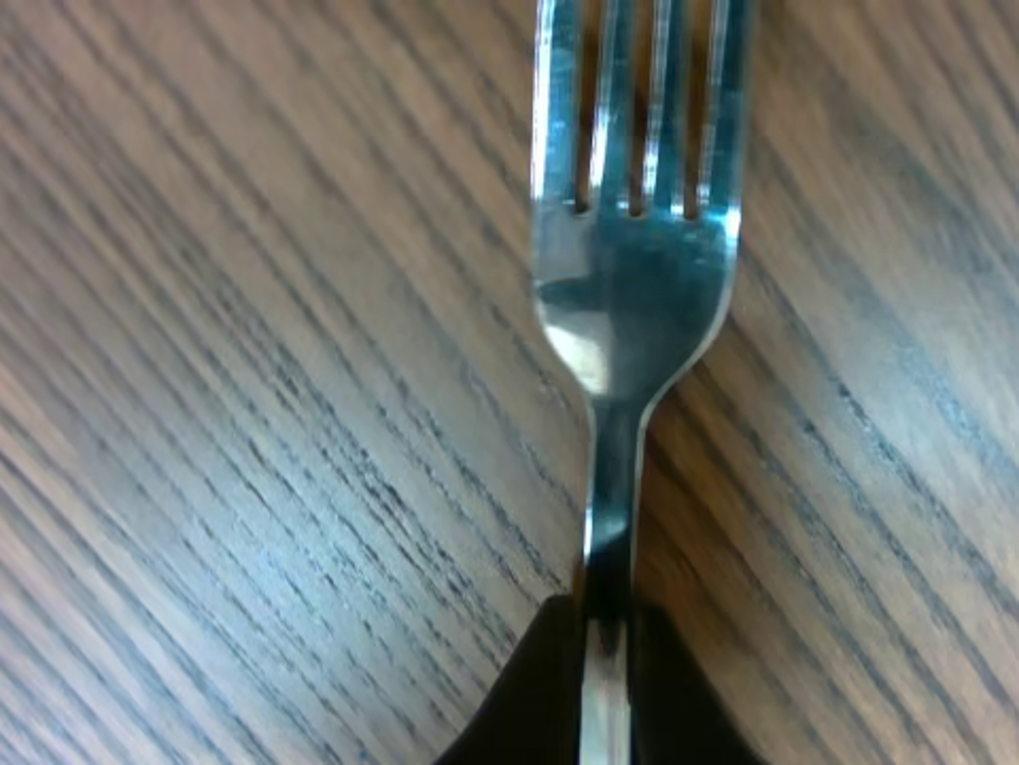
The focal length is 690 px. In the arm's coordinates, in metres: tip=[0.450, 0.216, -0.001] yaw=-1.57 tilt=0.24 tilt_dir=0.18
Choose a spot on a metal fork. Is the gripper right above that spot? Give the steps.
Metal fork: pixel (633, 273)
Spot straight below the gripper: (603, 627)
Gap right in the image ≈ 0.003 m
Gap up in the image ≈ 0.049 m
Image right, in the arm's axes = (cos(yaw), sin(yaw)) = (cos(-1.57), sin(-1.57)) = (0.001, -1.000)
Image up, in the arm's axes = (-sin(yaw), cos(yaw)) = (1.000, 0.001)
Move = gap right × image right + gap up × image up = 0.003 × (0.001, -1.000) + 0.049 × (1.000, 0.001) = (0.049, -0.003) m
New position = tip + move = (0.450, 0.216) + (0.049, -0.003) = (0.499, 0.213) m
Length of the move = √(0.049² + (-0.003)²) = 0.049 m
Lined up (within 0.02 m)? 0.049 ≥ 0.02, so no
